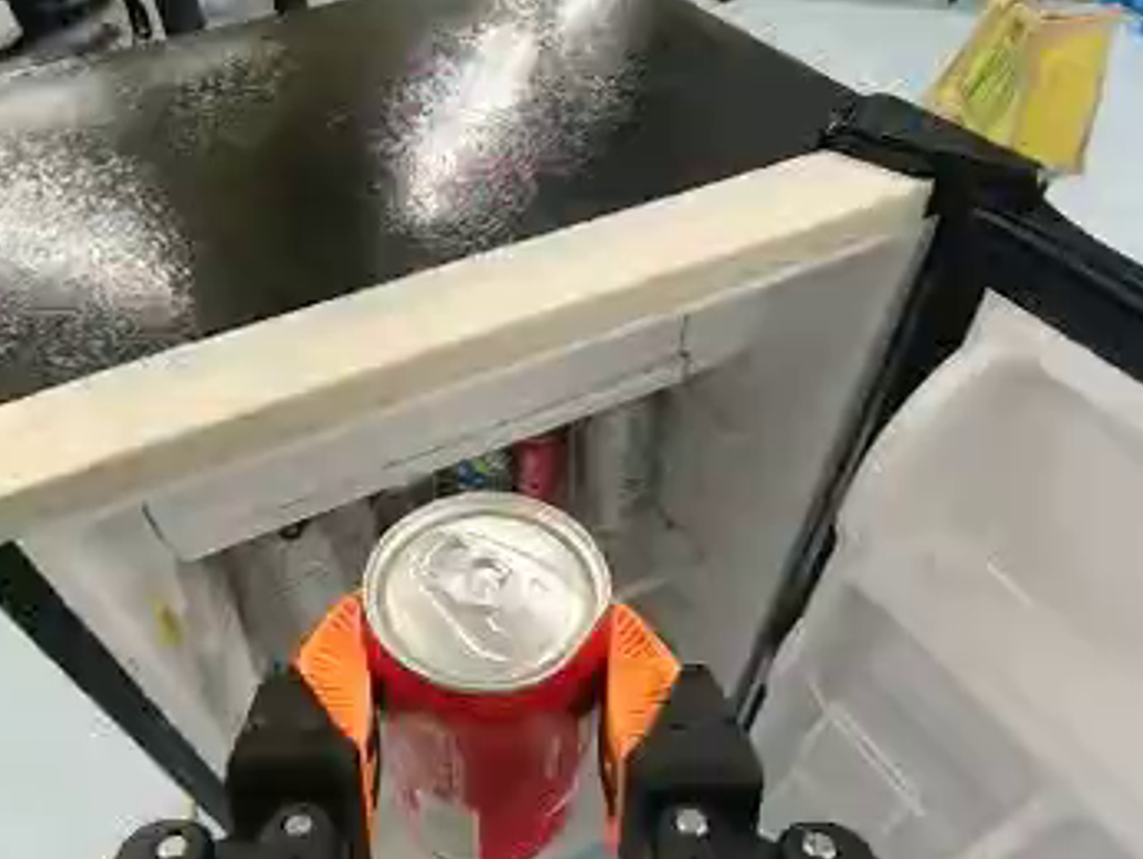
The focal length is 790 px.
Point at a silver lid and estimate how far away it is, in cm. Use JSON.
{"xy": [483, 586], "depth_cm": 17.1}
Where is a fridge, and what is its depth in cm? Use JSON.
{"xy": [1078, 596], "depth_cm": 37.3}
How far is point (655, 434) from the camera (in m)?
0.67
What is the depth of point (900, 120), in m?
0.37
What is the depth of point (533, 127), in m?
0.42
